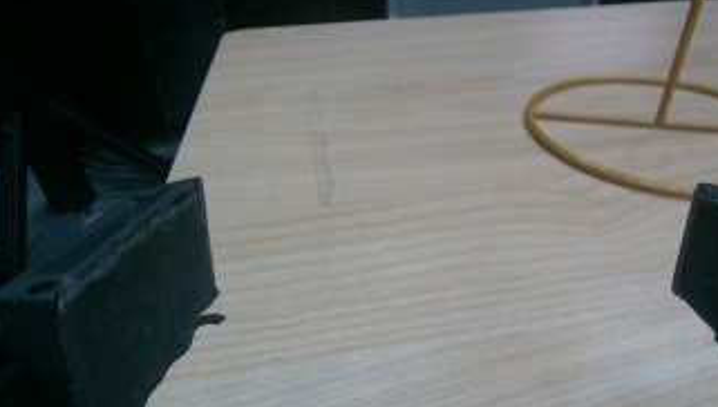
Looking at this photo, would you say the surface at (x=3, y=86) is nearer to the camera than the surface at (x=414, y=260)?
No.
Looking at this photo, would you say the surface at (x=390, y=153) is nearer to the camera than the surface at (x=672, y=349)?
No.
Looking at this photo, would you say the surface at (x=575, y=130) is nearer to the camera than the surface at (x=14, y=186)?
Yes.
Depth to the surface at (x=258, y=204), please. A rough figure will do.
24 centimetres.
